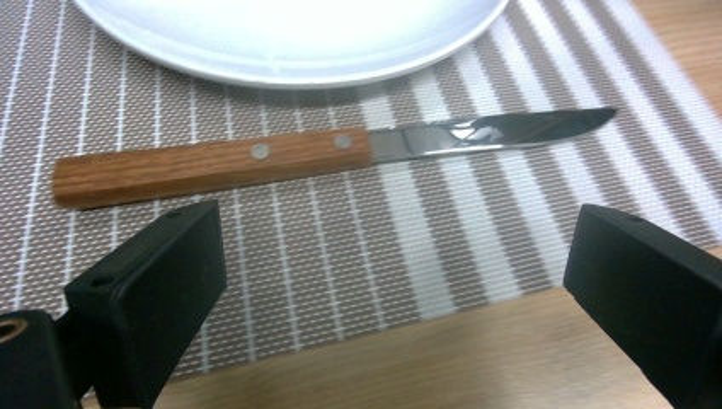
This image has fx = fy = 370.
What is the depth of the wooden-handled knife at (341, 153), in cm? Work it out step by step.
True span: about 19.8 cm
Edges: (51, 185), (606, 124)
Apparent span = sqrt((606 - 51)^2 + (185 - 124)^2) = 558 px
Depth = focal length * true span / apparent span = 370 * 19.8 / 558 = 13.1 cm
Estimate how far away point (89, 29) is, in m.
0.15
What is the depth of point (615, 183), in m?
0.14
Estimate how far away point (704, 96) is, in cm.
16.1
